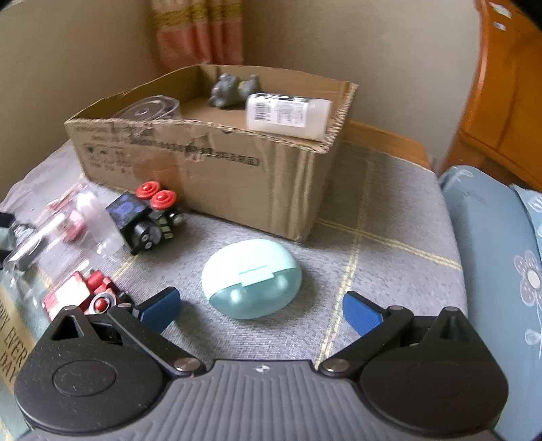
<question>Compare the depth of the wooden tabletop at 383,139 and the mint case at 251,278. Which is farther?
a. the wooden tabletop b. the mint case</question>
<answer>a. the wooden tabletop</answer>
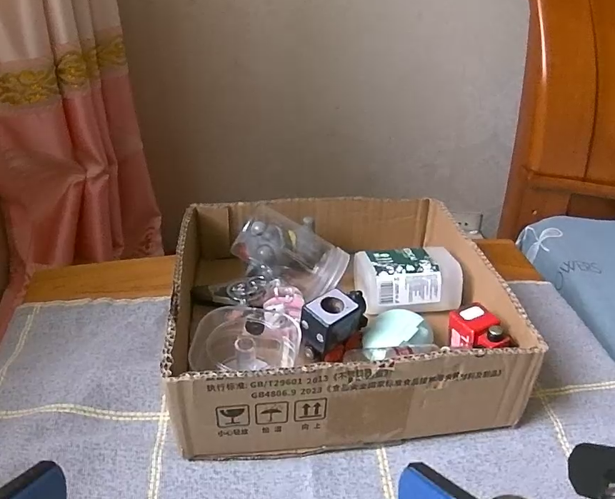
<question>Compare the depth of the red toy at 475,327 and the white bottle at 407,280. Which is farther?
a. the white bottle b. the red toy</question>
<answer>a. the white bottle</answer>
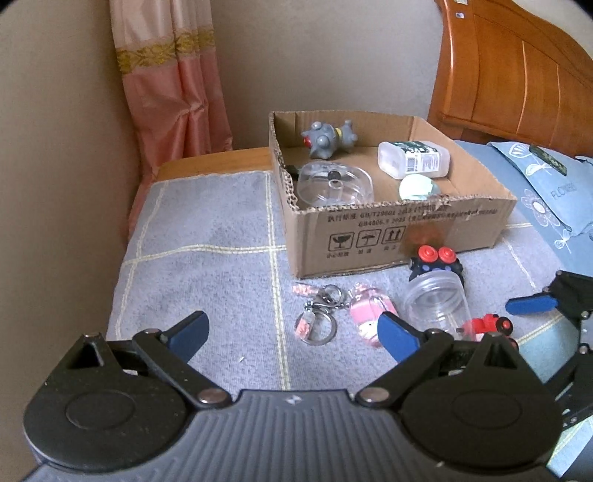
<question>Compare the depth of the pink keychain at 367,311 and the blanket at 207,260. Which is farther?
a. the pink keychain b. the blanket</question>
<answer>b. the blanket</answer>
